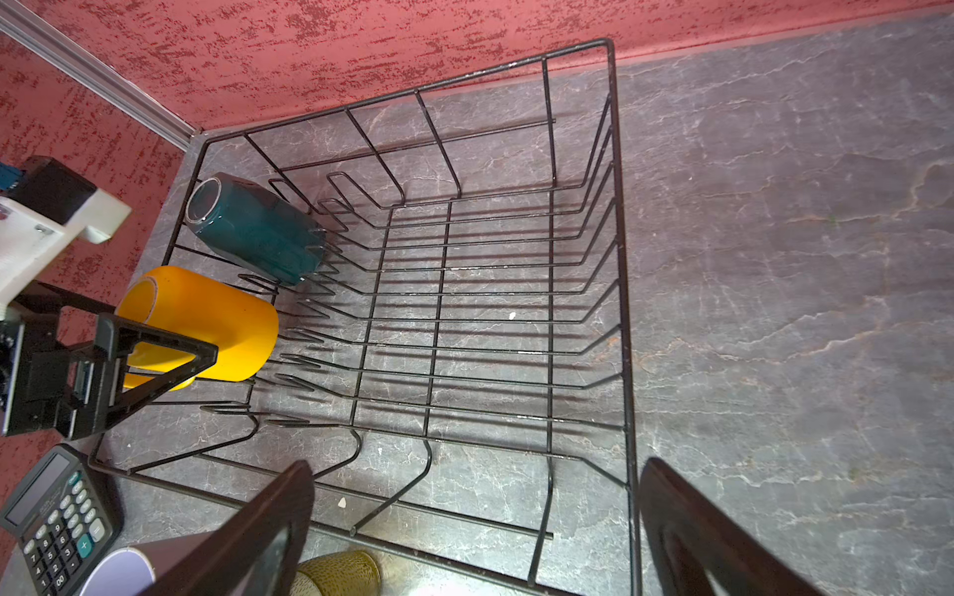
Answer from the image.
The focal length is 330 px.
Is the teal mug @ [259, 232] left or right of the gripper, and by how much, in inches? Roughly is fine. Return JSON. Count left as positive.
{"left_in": 8}
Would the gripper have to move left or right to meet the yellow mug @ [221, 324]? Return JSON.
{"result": "left"}
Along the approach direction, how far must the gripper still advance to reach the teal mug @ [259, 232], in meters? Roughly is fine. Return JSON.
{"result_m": 0.25}
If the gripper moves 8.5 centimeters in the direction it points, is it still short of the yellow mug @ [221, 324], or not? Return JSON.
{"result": true}
